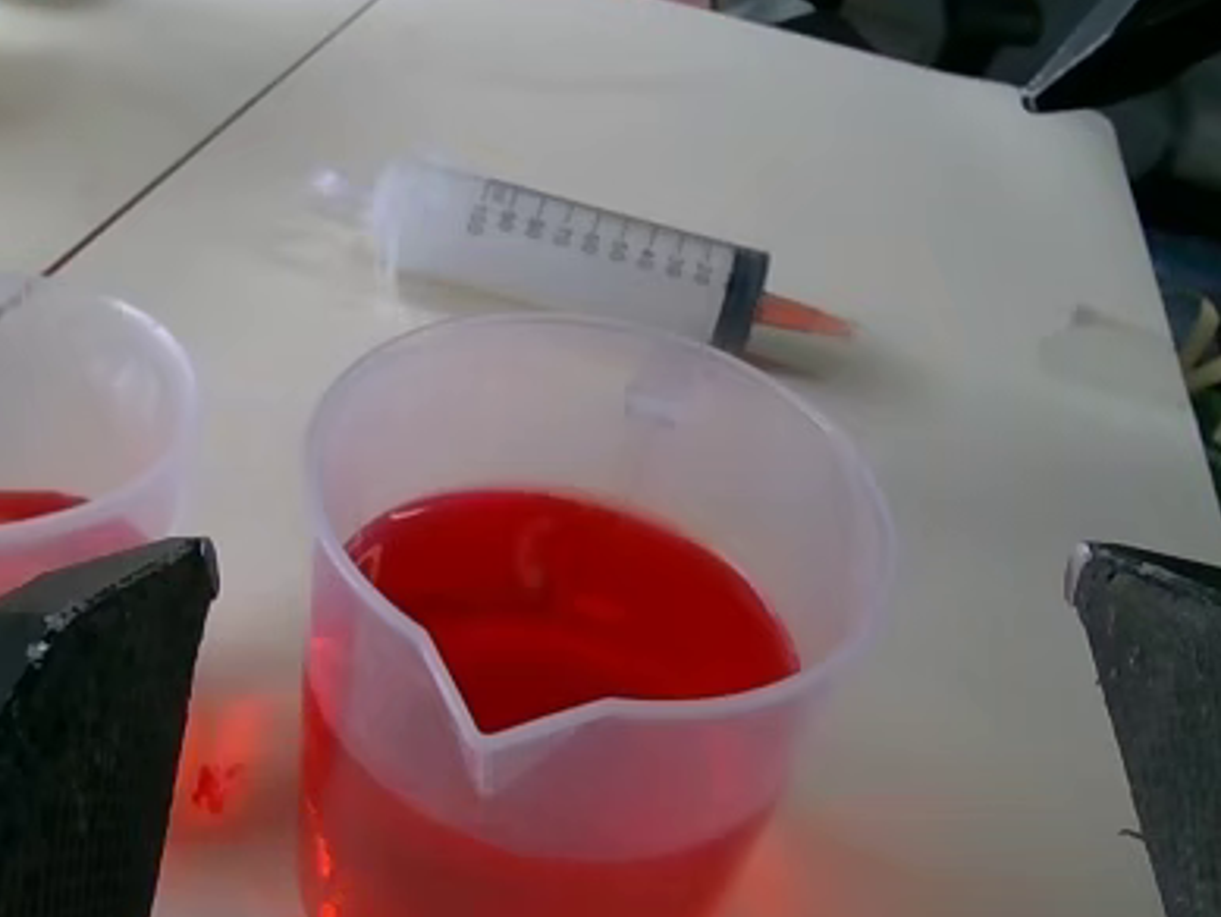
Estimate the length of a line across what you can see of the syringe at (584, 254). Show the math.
True span ≈ 15.4 cm
Opposite edges: (365, 207), (800, 302)
Apparent span = √((800 - 365)² + (302 - 207)²) = 445 px
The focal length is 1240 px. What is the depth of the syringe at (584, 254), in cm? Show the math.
Distance = focal length · true span / apparent span = 1240 · 15.4 / 445 = 42.9 cm
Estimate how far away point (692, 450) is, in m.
0.236
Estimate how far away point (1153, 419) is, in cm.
44.5
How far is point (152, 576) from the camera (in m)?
0.091
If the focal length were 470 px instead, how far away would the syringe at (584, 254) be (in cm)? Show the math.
Distance = focal length · true span / apparent span = 470 · 15.4 / 445 = 16.3 cm
